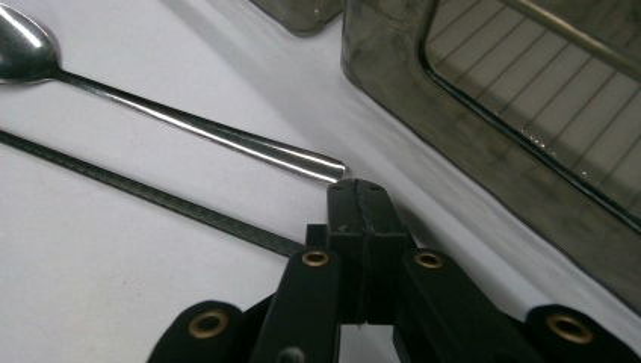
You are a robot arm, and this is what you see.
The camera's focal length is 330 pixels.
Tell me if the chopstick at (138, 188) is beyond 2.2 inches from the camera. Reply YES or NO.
YES.
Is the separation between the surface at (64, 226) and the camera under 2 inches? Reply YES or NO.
NO.
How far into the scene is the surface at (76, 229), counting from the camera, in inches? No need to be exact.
Along the camera's viewing axis, the surface at (76, 229) is 4 inches out.
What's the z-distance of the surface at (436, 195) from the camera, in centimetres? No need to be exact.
The distance between the lens and the surface at (436, 195) is 11 centimetres.
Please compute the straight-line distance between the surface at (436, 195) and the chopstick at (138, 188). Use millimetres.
Going straight from the surface at (436, 195) to the chopstick at (138, 188) covers 106 millimetres.
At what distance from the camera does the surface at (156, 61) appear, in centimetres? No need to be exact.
Relative to the camera, the surface at (156, 61) sits at a depth of 14 centimetres.
